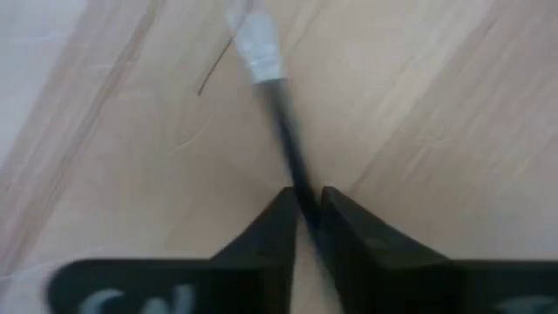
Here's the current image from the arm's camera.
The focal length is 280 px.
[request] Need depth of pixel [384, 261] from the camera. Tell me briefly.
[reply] Relative to the camera, pixel [384, 261] sits at a depth of 0.058m.
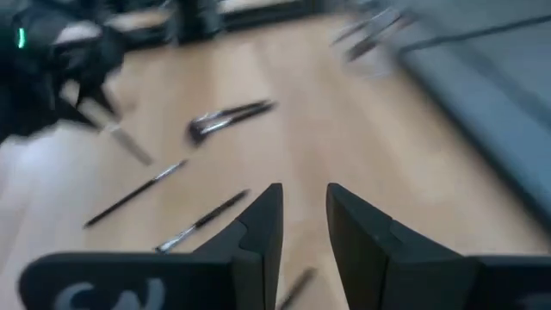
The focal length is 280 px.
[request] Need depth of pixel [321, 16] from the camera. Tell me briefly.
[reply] Relative to the camera, pixel [321, 16] sits at a depth of 0.637m.
